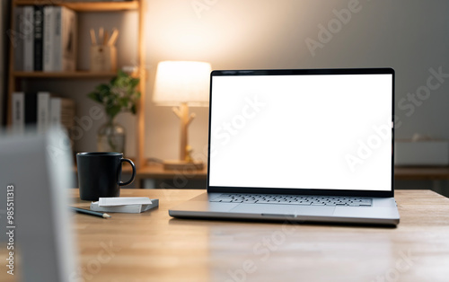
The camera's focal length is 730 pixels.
(1) Which has the larger depth value, the table lamp at pixel (181, 96) or the laptop keyboard at pixel (294, 200)?
Solution: table lamp
(2) How far from the camera would you say the laptop at pixel (300, 147) is in m? Leave out the unit.
Solution: 1.42
(3) How far does the camera sit from the surface at (195, 219) in m? Leave out the unit.
Solution: 1.25
